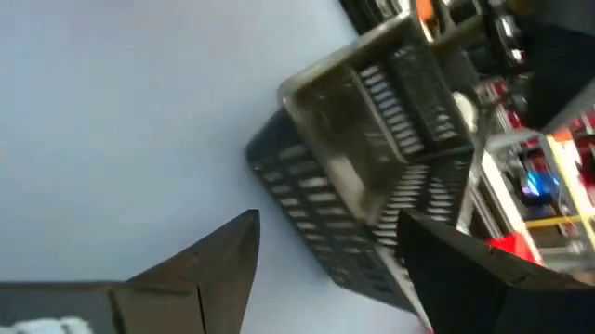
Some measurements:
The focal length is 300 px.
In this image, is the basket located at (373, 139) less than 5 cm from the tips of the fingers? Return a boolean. False
